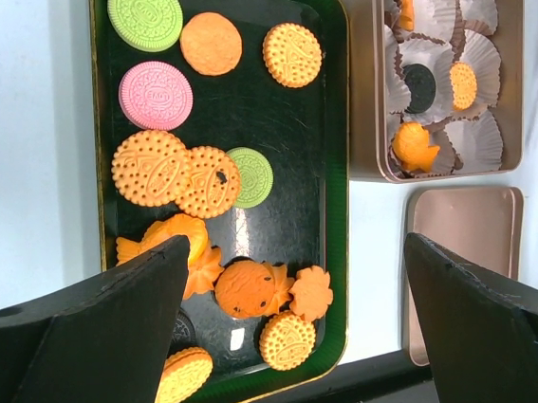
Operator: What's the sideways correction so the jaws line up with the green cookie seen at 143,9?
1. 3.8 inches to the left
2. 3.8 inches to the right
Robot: 1
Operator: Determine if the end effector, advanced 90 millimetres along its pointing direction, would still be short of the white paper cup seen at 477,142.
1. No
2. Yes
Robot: 2
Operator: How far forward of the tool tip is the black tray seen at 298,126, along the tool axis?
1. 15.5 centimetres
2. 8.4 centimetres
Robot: 1
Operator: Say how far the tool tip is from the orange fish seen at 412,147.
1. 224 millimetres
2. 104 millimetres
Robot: 1
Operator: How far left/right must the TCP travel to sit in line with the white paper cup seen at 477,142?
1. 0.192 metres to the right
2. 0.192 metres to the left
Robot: 1
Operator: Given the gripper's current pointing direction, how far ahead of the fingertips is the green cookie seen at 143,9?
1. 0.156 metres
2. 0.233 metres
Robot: 1
